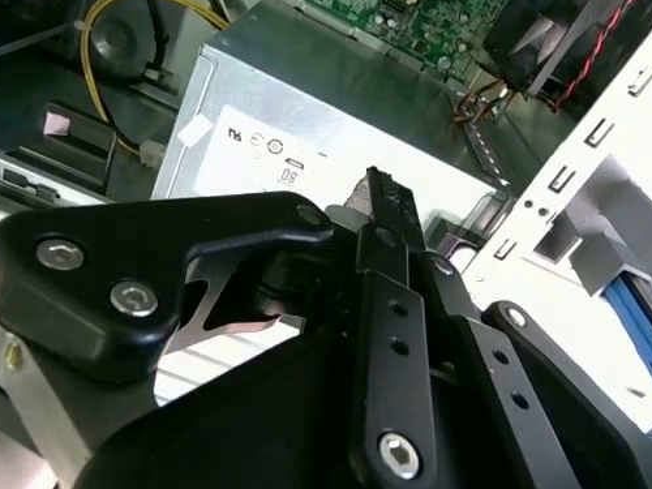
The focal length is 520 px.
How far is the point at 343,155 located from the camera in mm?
214

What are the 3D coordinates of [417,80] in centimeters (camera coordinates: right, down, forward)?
(5.8, -10.3, 32.1)

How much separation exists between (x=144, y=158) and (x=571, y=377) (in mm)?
250

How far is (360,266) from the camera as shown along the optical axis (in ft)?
0.348

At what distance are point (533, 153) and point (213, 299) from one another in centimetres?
19.8

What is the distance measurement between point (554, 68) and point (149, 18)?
0.258 m

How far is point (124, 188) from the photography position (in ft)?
0.798

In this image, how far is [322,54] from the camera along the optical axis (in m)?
0.265

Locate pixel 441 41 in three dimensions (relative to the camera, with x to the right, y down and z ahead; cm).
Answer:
(7.2, -12.7, 31.8)

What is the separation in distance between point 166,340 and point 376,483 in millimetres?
35

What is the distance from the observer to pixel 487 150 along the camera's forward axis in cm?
25.3

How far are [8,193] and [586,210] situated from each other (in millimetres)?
372

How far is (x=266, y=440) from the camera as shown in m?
0.067

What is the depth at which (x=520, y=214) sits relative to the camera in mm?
208

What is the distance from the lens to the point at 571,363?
105 millimetres

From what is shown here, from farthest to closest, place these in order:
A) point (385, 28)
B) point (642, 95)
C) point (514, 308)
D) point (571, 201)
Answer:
point (571, 201) > point (385, 28) > point (642, 95) > point (514, 308)

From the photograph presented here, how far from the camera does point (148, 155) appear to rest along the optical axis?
0.287 m

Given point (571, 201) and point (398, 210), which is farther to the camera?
point (571, 201)

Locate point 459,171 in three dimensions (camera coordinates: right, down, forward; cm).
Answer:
(5.6, -3.1, 21.4)

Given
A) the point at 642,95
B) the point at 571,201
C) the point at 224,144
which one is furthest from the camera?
the point at 571,201

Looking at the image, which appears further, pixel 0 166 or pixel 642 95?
pixel 0 166

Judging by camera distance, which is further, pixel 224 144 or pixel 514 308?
pixel 224 144

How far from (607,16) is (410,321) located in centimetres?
15.2
